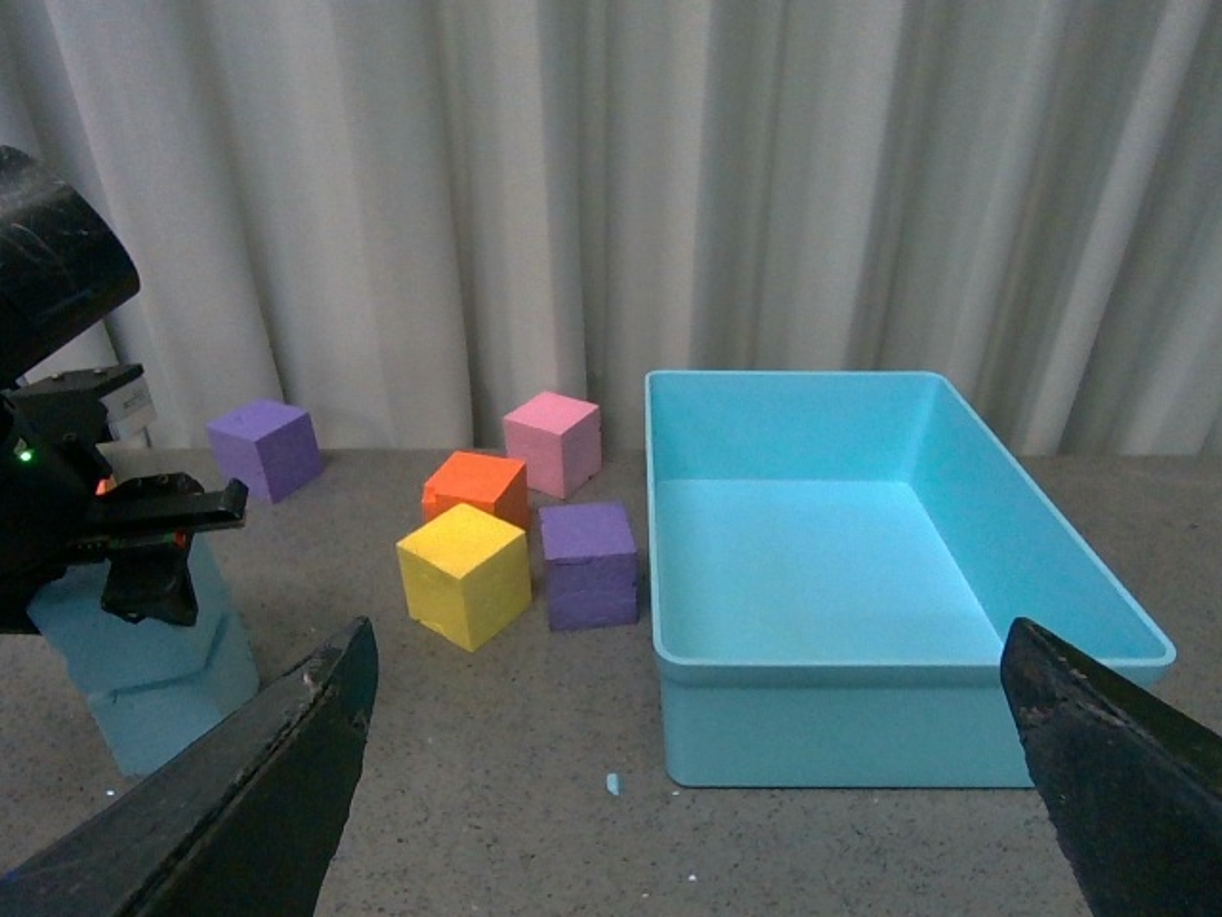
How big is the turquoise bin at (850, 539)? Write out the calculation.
True size ≈ 27.9 cm
Edges: (652, 578), (1114, 578)
Size in pixels = 1114 - 652 = 462 px
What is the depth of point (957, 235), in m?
0.66
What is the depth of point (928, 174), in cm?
64.6
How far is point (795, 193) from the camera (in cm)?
65.3
